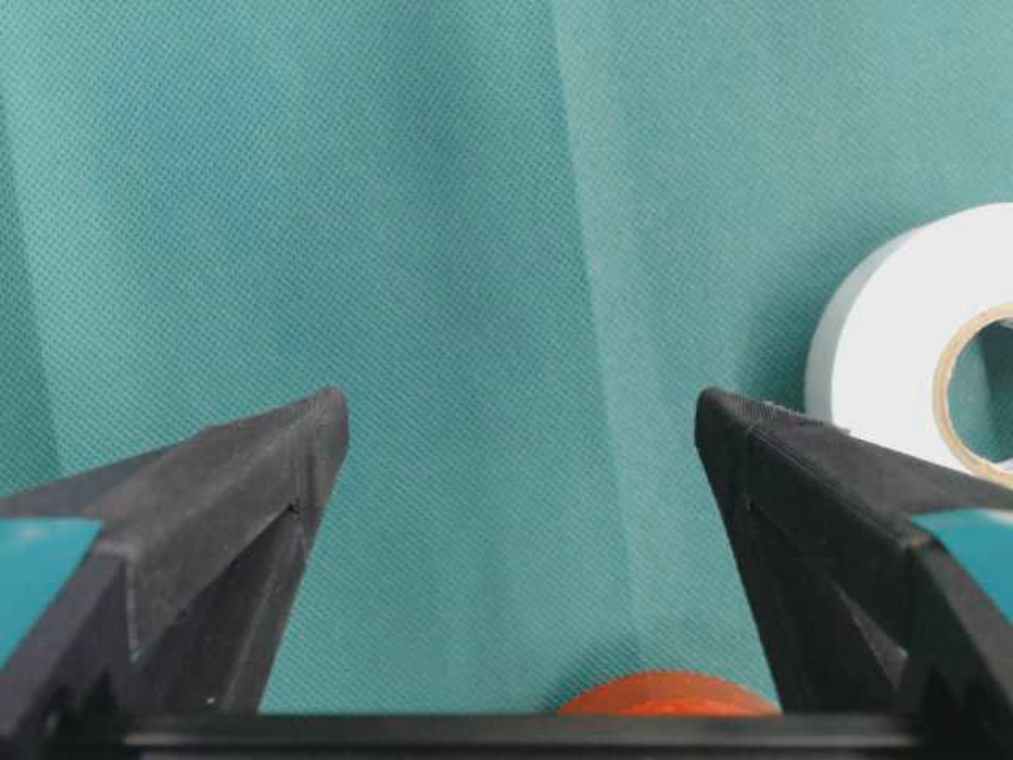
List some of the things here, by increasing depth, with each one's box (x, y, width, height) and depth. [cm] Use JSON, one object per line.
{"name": "white tape roll", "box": [806, 204, 207, 284], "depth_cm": 19.4}
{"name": "red-orange round object", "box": [559, 671, 221, 46], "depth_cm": 19.9}

